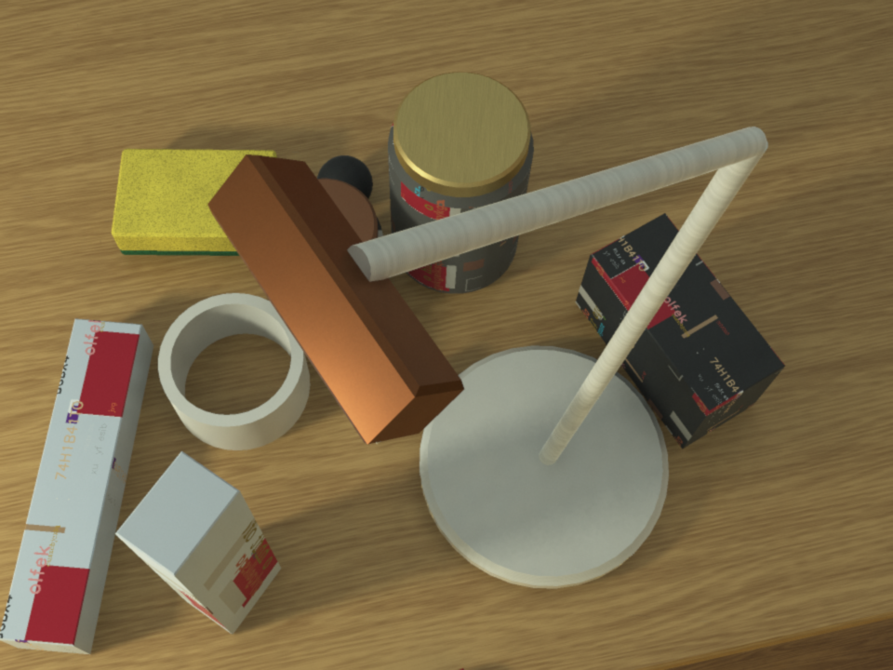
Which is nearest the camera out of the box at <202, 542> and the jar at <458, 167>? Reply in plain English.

Measured from the camera, the closer of the box at <202, 542> and the jar at <458, 167> is the box.

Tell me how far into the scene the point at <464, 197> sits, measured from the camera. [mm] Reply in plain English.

From where the picture was taken, the point at <464, 197> is about 656 millimeters away.

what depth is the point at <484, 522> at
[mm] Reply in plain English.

The distance between the lens and the point at <484, 522> is 690 millimeters.

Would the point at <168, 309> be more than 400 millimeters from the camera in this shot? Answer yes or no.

yes

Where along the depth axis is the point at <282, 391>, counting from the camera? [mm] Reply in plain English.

The point at <282, 391> has a depth from the camera of 689 millimeters.

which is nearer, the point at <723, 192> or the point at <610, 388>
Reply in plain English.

In this photo, of the point at <723, 192> and the point at <610, 388>, the one closer to the camera is the point at <723, 192>.

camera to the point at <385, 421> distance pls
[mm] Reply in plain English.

The point at <385, 421> appears at a camera distance of 298 millimeters.

